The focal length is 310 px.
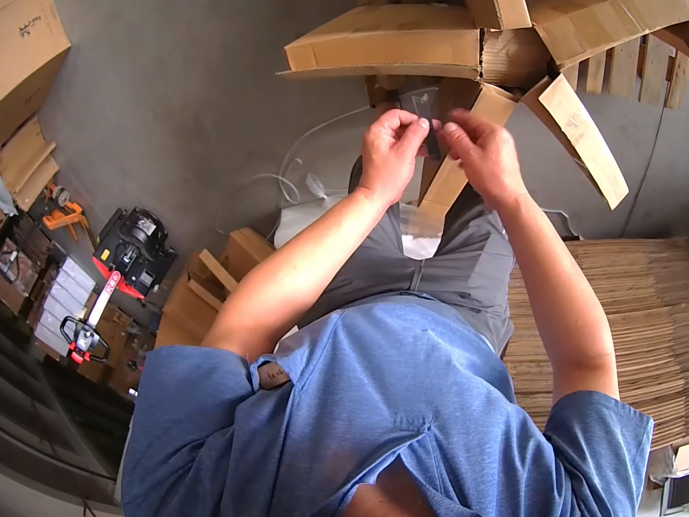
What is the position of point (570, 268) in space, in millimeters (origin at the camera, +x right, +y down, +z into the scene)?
(256, 12, 283)

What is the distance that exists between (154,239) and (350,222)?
210.7 centimetres

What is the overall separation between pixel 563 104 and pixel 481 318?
0.390m

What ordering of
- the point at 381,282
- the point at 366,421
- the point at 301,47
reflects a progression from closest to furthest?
the point at 366,421
the point at 301,47
the point at 381,282

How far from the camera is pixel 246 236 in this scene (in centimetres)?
161.9

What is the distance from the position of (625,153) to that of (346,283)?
1.126 meters

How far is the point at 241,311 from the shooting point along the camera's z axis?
343mm

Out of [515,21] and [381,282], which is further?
[381,282]

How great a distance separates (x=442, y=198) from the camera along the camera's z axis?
56.3 cm

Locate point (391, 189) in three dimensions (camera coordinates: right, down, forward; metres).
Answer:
(0.057, -0.085, 0.370)

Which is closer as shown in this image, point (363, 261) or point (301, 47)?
point (301, 47)

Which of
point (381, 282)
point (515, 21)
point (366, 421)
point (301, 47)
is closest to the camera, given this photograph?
point (366, 421)

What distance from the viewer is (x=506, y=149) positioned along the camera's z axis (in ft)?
1.007

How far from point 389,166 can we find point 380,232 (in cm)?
29.6

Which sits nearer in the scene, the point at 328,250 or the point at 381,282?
the point at 328,250

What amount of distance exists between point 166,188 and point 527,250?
2.042 m

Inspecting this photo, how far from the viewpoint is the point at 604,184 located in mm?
395

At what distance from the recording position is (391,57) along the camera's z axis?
0.373 metres

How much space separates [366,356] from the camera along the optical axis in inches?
10.90

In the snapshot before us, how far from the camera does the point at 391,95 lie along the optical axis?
2.996 ft

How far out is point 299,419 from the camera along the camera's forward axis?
216 mm

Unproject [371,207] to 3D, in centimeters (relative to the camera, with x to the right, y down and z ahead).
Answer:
(3.2, -6.2, 37.2)

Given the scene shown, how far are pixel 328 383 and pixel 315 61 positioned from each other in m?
0.444
